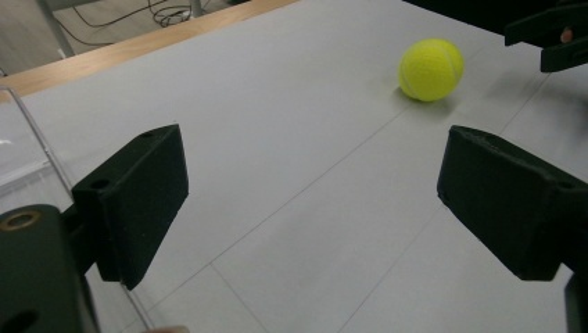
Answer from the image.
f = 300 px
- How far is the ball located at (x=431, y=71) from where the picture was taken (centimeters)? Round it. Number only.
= 31
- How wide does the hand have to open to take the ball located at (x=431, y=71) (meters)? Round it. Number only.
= 0.07
